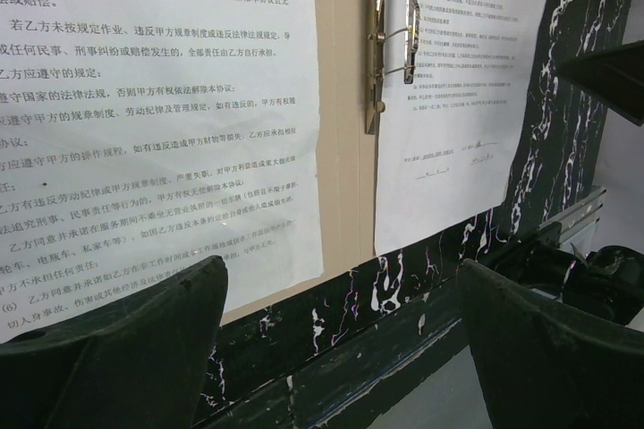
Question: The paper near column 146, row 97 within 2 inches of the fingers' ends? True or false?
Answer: False.

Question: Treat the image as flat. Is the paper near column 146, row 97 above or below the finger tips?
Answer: Above.

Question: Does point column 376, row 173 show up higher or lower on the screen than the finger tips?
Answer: Higher.

